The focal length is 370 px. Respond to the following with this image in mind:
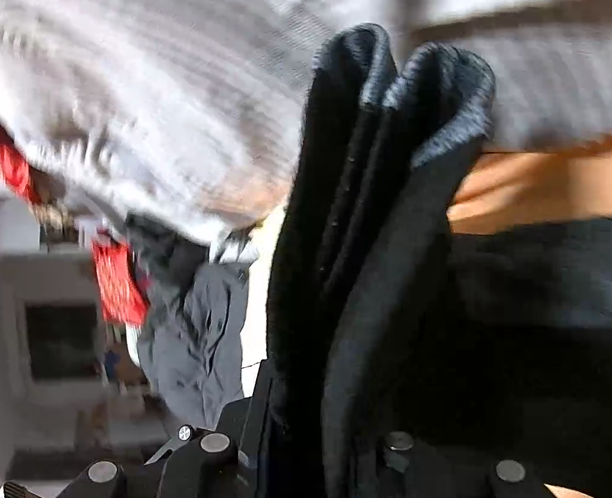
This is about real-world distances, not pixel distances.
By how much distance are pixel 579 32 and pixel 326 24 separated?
0.449 feet

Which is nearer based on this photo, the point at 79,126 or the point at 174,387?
the point at 79,126

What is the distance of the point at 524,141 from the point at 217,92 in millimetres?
235

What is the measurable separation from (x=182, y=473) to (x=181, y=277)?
82.7 centimetres

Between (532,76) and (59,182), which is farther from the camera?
(59,182)

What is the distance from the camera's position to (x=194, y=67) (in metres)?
0.25

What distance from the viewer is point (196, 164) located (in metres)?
0.41

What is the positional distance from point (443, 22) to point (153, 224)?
743mm

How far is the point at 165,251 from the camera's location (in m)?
0.82

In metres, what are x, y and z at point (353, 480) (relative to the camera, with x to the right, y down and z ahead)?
(0.011, 0.052, 0.071)

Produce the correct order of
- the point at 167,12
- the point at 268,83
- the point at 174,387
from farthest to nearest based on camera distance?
the point at 174,387 → the point at 268,83 → the point at 167,12

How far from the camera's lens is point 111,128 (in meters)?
0.38

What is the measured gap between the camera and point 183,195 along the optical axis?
1.703 ft

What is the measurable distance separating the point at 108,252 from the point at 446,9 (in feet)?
5.18

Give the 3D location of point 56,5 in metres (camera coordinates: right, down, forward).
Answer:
(-0.184, -0.187, 0.184)

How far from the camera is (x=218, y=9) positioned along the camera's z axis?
0.19 meters

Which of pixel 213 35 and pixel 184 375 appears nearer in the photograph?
pixel 213 35

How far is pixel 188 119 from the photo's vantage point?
0.32m

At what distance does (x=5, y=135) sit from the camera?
0.56m

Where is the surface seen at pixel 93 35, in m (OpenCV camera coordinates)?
(-0.164, -0.169, 0.218)

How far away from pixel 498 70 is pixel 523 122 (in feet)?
0.15

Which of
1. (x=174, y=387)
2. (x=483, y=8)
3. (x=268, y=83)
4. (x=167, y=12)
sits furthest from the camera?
(x=174, y=387)

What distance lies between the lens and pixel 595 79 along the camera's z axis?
0.431ft
